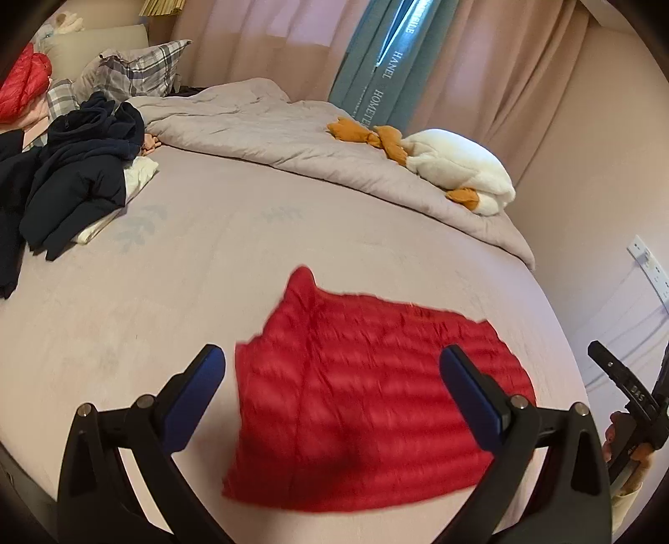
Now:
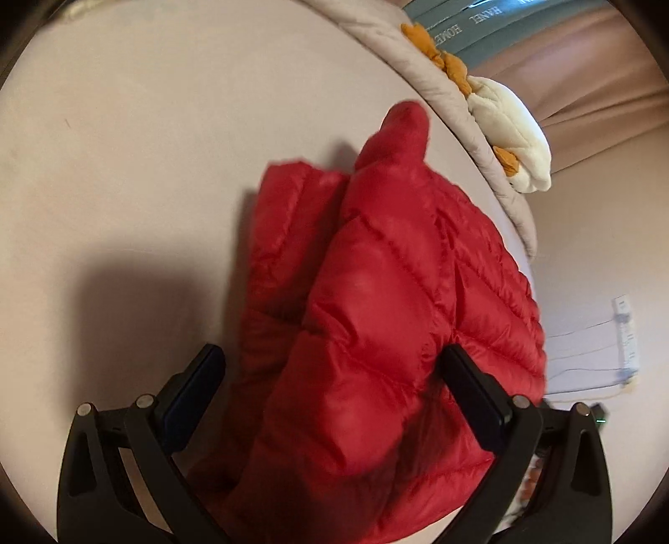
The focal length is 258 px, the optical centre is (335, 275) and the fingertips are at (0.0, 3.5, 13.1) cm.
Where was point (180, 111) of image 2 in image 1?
[191, 319]
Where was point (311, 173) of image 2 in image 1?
[259, 342]
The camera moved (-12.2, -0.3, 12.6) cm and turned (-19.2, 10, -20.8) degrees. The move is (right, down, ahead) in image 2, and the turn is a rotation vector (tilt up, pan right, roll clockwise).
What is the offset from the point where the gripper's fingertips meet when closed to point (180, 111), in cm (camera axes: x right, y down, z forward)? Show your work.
Match in image 1: (191, 319)
Lens distortion: too large to triangulate
Depth ≈ 12.2 cm
Right of the camera ≈ -10.3 cm
Down from the camera ≈ -10.9 cm
Offset = (right, down, depth) − fingertips = (-10.3, -10.9, 12.2) − (0.0, 3.5, 13.1) = (-10.3, -14.4, -0.9) cm
Between the fingers? no
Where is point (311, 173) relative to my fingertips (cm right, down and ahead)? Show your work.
Match in image 1: (259, 342)
Lens distortion: too large to triangulate
Depth ≈ 12.3 cm
Right of the camera ≈ -1.2 cm
Down from the camera ≈ -5.1 cm
Offset = (right, down, depth) − fingertips = (-1.2, -5.1, 12.3) − (0.0, 3.5, 13.1) = (-1.2, -8.6, -0.8) cm
Between the fingers? no
